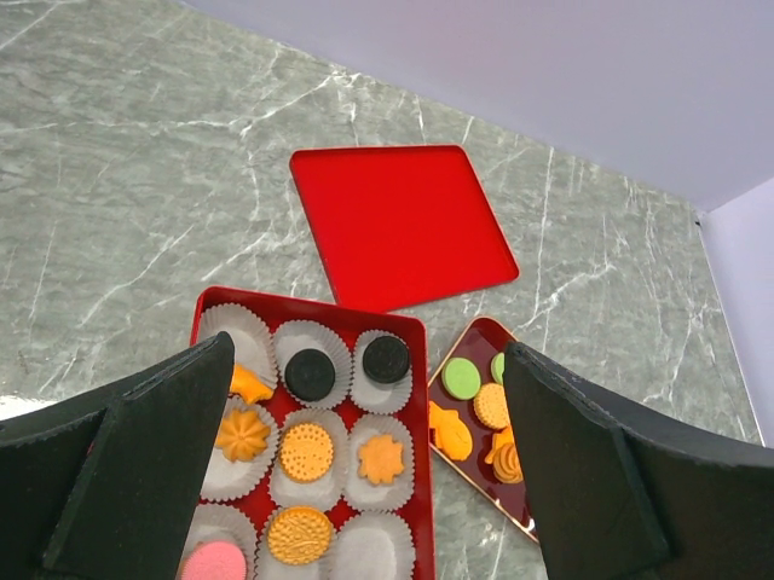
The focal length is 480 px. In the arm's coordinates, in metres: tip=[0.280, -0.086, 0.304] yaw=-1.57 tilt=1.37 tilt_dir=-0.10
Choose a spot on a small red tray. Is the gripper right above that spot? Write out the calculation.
Small red tray: pixel (404, 226)
Spot straight below the gripper: (227, 456)
Gap right in the picture: about 0.160 m
Gap up in the picture: about 0.269 m
Picture right, in the arm's axes = (cos(yaw), sin(yaw)) = (cos(-1.57), sin(-1.57)) = (0.001, -1.000)
Picture up, in the arm's axes = (-sin(yaw), cos(yaw)) = (1.000, 0.001)
Move = gap right * picture right + gap up * picture up = 0.160 * (0.001, -1.000) + 0.269 * (1.000, 0.001) = (0.269, -0.160) m
New position = tip + move = (0.280, -0.086) + (0.269, -0.160) = (0.549, -0.246) m
Length of the move = sqrt(0.269^2 + (-0.160)^2) = 0.313 m
Lined up (within 0.02 m)? 0.313 >= 0.02, so no
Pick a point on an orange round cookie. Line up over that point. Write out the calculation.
Orange round cookie: pixel (307, 444)
Spot straight below the gripper: (227, 456)
Gap right in the picture: about 0.065 m
Gap up in the picture: about 0.015 m
Picture right, in the arm's axes = (cos(yaw), sin(yaw)) = (cos(-1.57), sin(-1.57)) = (0.001, -1.000)
Picture up, in the arm's axes = (-sin(yaw), cos(yaw)) = (1.000, 0.001)
Move = gap right * picture right + gap up * picture up = 0.065 * (0.001, -1.000) + 0.015 * (1.000, 0.001) = (0.015, -0.065) m
New position = tip + move = (0.280, -0.086) + (0.015, -0.065) = (0.295, -0.151) m
Length of the move = sqrt(0.015^2 + (-0.065)^2) = 0.067 m
Lined up before the move (within 0.02 m)? 0.067 >= 0.02, so no
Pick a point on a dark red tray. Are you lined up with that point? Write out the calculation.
Dark red tray: pixel (485, 337)
Spot straight below the gripper: (227, 456)
Gap right in the picture: about 0.261 m
Gap up in the picture: about 0.147 m
Picture right, in the arm's axes = (cos(yaw), sin(yaw)) = (cos(-1.57), sin(-1.57)) = (0.001, -1.000)
Picture up, in the arm's axes = (-sin(yaw), cos(yaw)) = (1.000, 0.001)
Move = gap right * picture right + gap up * picture up = 0.261 * (0.001, -1.000) + 0.147 * (1.000, 0.001) = (0.147, -0.261) m
New position = tip + move = (0.280, -0.086) + (0.147, -0.261) = (0.427, -0.347) m
Length of the move = sqrt(0.147^2 + (-0.261)^2) = 0.300 m
Lined up (within 0.02 m)? 0.300 >= 0.02, so no
